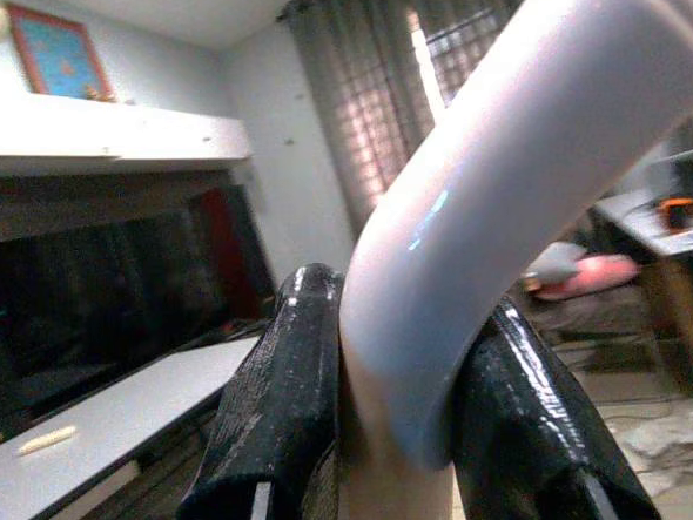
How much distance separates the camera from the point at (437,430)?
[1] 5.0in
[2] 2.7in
2
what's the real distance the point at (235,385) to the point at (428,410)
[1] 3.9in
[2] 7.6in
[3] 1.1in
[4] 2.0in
3
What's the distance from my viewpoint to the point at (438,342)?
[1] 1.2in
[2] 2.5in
2
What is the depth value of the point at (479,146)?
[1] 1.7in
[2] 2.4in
2
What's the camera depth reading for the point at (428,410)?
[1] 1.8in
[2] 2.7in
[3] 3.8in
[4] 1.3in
2
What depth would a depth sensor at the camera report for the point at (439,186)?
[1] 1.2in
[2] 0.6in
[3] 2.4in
3
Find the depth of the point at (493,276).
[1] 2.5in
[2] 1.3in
1
